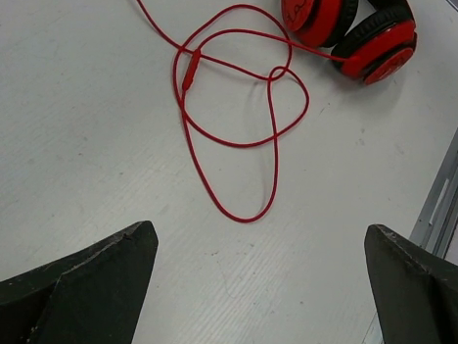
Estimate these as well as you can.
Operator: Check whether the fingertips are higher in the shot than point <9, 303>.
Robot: Yes.
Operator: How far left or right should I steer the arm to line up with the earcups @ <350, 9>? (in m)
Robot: Right by 0.080 meters.
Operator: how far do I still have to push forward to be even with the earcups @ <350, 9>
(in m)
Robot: 0.291 meters.
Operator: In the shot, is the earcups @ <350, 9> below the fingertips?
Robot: No.
